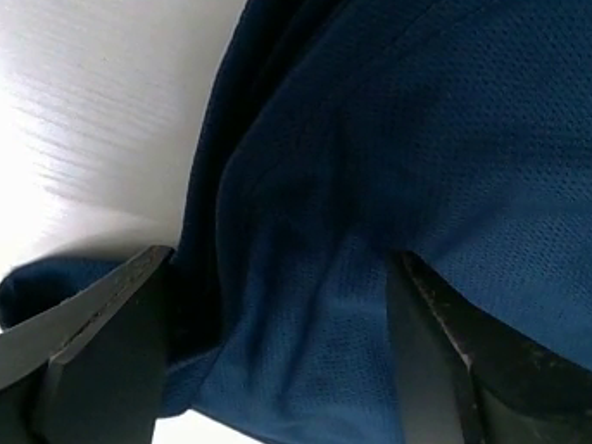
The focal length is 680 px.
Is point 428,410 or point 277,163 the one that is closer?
point 428,410

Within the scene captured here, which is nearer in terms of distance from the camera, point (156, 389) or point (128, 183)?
point (156, 389)

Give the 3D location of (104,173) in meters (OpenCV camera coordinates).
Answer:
(-0.043, -0.011, 0.152)

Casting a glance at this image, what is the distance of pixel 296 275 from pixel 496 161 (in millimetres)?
59

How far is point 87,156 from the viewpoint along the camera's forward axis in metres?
0.148

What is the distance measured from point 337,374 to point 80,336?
0.363 ft

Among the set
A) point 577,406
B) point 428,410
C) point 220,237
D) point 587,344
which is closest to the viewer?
point 577,406

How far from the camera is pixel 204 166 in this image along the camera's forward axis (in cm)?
13.3

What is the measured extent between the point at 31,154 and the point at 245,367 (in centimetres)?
8.5

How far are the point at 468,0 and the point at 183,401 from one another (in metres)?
0.147

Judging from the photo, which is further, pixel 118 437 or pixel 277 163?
pixel 277 163

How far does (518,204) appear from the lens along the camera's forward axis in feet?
0.446

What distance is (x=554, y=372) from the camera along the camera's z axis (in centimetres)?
8.1

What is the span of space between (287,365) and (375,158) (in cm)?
8.0

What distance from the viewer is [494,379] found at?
78 millimetres

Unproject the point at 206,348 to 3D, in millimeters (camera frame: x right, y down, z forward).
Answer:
(-23, 32, 177)

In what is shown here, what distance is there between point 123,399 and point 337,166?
0.060 metres

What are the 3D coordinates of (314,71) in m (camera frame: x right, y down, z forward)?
(0.003, -0.025, 0.112)

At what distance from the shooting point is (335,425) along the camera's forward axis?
0.218 m

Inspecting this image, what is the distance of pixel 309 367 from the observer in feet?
0.634

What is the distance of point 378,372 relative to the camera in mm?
192

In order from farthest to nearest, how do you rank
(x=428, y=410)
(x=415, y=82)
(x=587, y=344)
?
(x=587, y=344) → (x=415, y=82) → (x=428, y=410)

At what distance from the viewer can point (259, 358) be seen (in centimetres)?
19.1
